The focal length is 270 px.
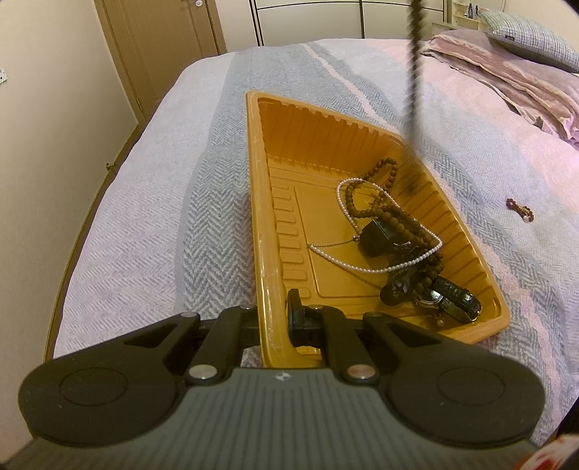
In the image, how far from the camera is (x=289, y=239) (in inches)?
8.44

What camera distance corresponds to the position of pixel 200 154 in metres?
0.395

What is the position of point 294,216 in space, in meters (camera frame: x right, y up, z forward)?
(0.009, 0.012, 0.234)

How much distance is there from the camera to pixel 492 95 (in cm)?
54.8

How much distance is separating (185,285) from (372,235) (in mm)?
173

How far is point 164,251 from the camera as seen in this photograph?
10.18 inches

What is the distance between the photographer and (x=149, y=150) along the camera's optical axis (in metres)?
0.444

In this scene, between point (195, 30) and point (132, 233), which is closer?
point (132, 233)

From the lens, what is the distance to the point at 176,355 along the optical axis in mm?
66

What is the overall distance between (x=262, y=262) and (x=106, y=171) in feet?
6.292

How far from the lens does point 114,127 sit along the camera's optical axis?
5.381 ft

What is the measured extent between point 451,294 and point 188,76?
98.6 centimetres

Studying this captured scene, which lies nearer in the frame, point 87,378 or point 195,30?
point 87,378

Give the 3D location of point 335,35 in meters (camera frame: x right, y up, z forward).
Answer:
(0.439, 1.634, 1.796)

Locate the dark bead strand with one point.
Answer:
(414, 72)

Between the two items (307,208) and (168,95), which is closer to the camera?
(307,208)

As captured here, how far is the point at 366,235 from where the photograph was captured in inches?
8.93

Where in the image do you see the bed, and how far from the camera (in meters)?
(152, 217), 0.295 meters

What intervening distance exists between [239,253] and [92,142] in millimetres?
1772
